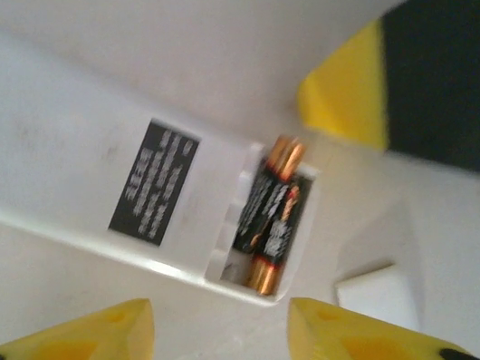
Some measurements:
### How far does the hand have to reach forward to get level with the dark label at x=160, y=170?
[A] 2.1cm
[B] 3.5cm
B

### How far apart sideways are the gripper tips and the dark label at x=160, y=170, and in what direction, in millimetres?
Left: 19mm

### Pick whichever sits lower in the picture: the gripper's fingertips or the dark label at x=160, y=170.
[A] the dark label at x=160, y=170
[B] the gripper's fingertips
B

